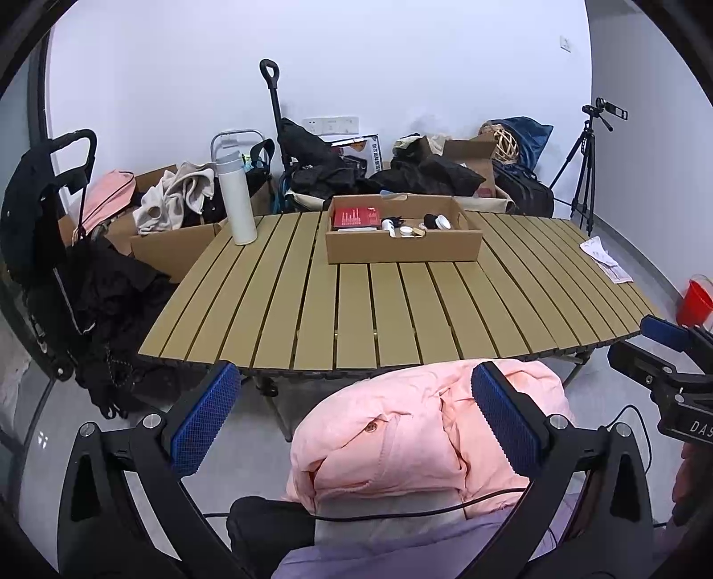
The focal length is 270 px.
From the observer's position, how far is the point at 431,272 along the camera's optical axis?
0.52 m

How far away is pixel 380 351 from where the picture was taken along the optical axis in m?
0.37

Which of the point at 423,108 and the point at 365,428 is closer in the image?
the point at 365,428

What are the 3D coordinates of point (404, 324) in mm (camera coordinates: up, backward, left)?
(-61, -412, -78)

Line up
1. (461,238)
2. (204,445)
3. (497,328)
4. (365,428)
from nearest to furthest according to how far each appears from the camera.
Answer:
1. (204,445)
2. (365,428)
3. (497,328)
4. (461,238)

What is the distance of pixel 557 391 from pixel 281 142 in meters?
1.11

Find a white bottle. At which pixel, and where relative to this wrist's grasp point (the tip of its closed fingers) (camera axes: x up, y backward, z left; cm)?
[235, 196], offset (23.3, -43.0, 26.9)

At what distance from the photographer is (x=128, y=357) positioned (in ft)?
1.86

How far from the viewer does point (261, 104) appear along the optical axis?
1011 mm

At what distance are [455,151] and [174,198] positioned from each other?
965mm

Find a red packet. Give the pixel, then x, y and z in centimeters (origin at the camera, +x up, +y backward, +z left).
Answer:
(358, 217), at (15.5, -62.7, -0.9)

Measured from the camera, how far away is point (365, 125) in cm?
109.7

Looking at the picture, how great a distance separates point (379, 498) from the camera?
19.6 cm

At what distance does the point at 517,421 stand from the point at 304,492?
254 mm

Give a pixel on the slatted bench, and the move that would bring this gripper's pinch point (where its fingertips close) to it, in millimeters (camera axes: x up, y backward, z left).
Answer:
(401, 312), offset (-11, -302, -76)

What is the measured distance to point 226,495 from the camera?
0.56 meters

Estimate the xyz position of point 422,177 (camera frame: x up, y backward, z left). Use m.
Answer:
(0.325, -0.773, -0.207)

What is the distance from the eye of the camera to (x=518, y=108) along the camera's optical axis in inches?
38.02

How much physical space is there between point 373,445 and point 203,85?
4.925 ft
